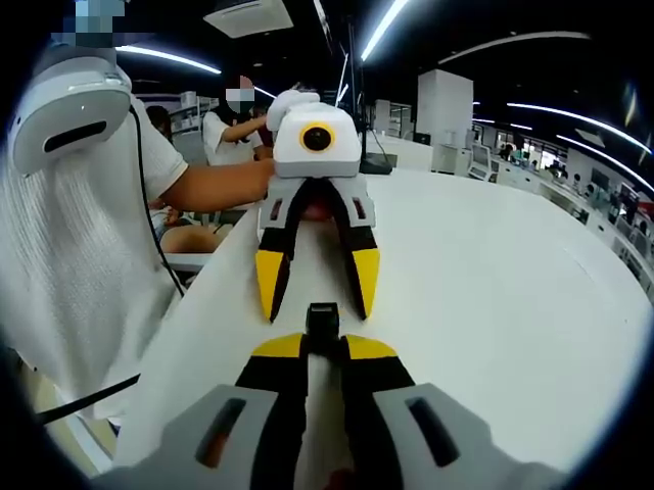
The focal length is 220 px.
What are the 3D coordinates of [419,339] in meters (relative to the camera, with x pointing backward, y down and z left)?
(-0.132, 0.064, -0.065)

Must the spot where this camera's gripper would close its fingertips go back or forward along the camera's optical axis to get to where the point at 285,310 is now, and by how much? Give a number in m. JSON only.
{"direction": "forward", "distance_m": 0.025}

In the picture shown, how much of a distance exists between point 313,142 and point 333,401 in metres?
0.18

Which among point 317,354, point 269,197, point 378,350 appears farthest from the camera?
point 269,197

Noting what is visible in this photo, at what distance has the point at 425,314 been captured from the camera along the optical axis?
151 mm

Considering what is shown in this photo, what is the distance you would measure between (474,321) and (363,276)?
0.11 metres

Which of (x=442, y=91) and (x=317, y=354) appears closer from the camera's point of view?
(x=317, y=354)

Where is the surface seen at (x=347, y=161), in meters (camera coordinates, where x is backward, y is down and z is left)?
(-0.173, -0.072, -0.019)

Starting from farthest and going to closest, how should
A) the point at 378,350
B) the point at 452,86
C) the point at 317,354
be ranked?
the point at 452,86, the point at 317,354, the point at 378,350

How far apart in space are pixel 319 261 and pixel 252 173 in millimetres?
211

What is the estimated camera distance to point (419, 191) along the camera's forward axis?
450mm

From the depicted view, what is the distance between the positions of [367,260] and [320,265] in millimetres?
60

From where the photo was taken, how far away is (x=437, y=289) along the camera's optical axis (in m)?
0.18

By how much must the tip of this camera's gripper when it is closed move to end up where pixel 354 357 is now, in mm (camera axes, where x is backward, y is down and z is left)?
(39, -5, -1)

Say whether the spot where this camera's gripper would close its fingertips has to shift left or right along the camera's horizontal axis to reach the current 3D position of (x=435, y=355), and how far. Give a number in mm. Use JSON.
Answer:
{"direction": "right", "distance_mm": 62}

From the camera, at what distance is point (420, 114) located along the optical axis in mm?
4140

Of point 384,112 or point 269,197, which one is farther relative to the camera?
point 384,112

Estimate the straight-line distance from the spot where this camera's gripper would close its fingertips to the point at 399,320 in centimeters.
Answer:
4.7

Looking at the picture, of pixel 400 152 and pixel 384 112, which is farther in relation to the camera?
pixel 384 112

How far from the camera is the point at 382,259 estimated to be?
0.706ft

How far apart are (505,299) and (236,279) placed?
0.26m

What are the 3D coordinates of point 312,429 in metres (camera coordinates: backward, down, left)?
(-0.081, 0.092, 0.007)

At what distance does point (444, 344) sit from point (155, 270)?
1.181ft

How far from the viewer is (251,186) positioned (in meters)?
0.33

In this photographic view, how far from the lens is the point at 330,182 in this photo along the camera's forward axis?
18.9 centimetres

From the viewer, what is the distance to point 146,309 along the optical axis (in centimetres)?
20.3

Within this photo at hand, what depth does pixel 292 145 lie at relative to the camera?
0.537 ft
